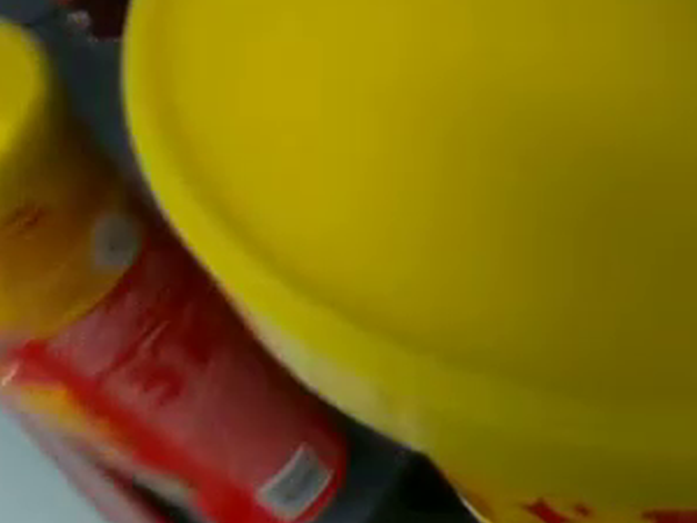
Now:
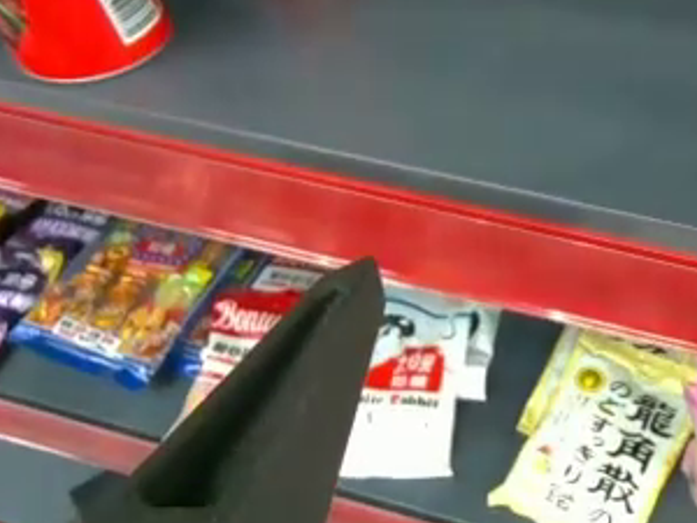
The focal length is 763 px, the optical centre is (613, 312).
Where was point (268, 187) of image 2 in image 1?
out of view
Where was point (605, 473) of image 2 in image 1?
out of view
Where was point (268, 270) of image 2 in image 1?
hidden
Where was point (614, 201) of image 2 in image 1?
out of view
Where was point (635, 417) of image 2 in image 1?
out of view
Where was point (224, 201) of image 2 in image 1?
out of view
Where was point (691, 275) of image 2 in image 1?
out of view
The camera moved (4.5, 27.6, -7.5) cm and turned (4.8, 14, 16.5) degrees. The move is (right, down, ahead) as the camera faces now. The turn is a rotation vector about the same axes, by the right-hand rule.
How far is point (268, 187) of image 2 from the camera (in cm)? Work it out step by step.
In image 1: out of view, so can't triangulate
Estimated depth ≈ 31.4 cm
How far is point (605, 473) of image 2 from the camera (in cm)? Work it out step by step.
In image 1: out of view, so can't triangulate
Estimated depth ≈ 65.5 cm
